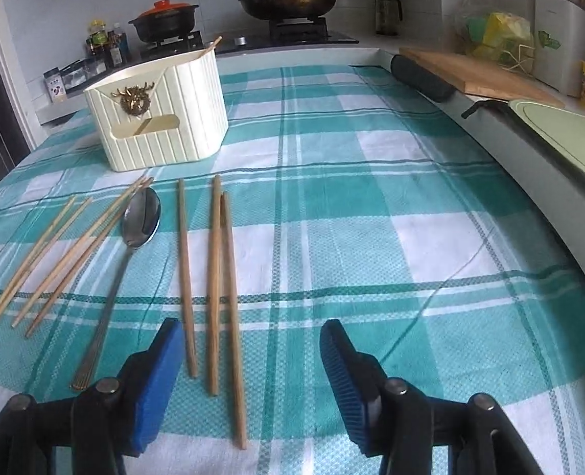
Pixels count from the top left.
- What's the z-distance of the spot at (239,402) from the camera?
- 15 cm.
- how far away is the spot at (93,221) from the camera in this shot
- 30 cm.
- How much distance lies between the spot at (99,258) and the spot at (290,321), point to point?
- 19 cm.
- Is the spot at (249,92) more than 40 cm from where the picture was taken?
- Yes.
